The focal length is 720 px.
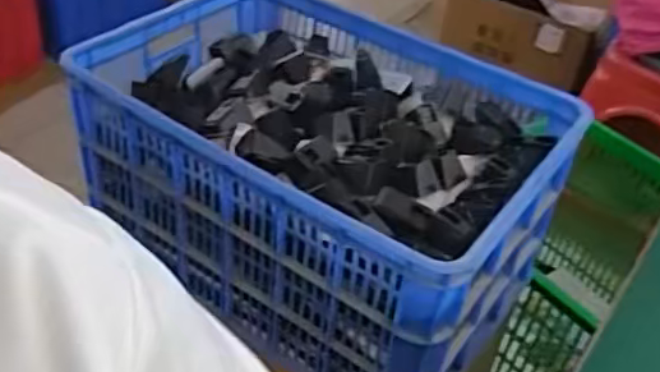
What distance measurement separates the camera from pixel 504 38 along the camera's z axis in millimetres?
2124

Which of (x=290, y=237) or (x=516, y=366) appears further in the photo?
(x=516, y=366)

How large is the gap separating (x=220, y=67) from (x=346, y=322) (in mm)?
437

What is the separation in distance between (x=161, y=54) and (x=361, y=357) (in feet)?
1.784

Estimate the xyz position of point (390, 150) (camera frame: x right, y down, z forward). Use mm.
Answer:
(75, -44, 893)

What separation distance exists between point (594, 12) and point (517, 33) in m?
0.418

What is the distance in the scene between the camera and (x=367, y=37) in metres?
1.082

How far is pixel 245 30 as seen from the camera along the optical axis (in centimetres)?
115.1

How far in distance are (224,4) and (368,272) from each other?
57.4cm

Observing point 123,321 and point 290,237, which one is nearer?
point 123,321

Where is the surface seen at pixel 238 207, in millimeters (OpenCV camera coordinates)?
(-108, 26, 846)

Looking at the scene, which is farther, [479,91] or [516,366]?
[516,366]

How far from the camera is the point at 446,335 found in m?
0.763

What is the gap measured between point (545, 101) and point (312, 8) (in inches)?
15.74

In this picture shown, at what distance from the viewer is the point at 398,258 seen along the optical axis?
70.0cm

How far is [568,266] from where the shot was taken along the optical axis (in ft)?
5.359

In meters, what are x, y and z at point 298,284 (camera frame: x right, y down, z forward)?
(-0.037, 0.114, 0.836)

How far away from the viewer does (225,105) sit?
3.078 ft

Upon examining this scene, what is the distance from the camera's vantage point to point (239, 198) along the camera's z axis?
0.833m

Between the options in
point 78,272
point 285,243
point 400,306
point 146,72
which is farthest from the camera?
point 146,72

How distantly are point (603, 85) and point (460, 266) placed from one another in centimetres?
107.5

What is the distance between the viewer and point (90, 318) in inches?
7.75

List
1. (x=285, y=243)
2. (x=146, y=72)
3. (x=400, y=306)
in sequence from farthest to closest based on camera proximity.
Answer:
(x=146, y=72) > (x=285, y=243) > (x=400, y=306)
